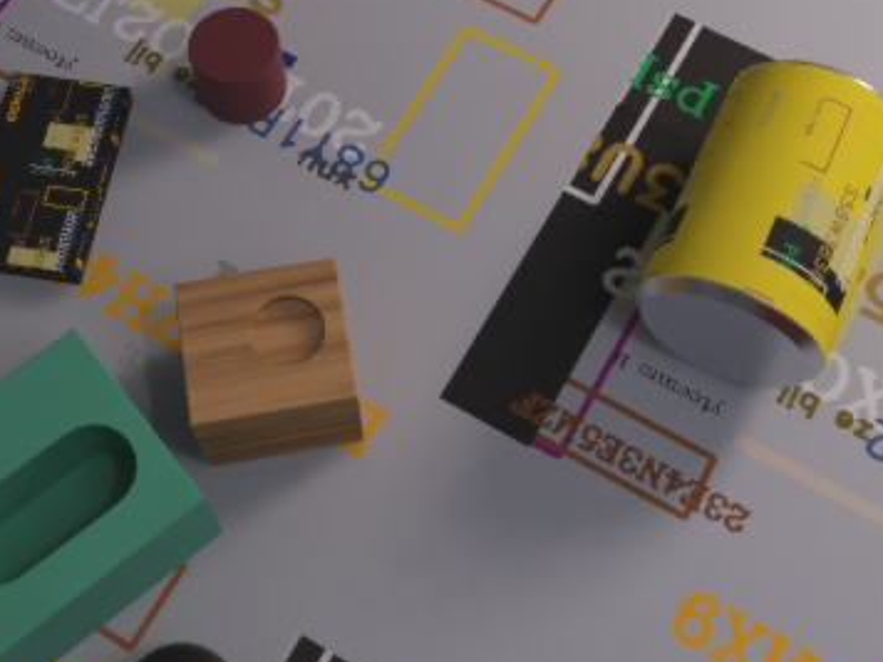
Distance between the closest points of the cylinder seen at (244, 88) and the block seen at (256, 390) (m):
0.093 m
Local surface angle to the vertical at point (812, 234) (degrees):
69 deg
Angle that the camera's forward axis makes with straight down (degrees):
21 deg
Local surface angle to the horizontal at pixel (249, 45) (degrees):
0 deg
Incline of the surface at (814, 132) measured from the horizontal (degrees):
1 deg
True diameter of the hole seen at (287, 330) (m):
0.028 m
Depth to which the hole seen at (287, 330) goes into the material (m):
0.005 m
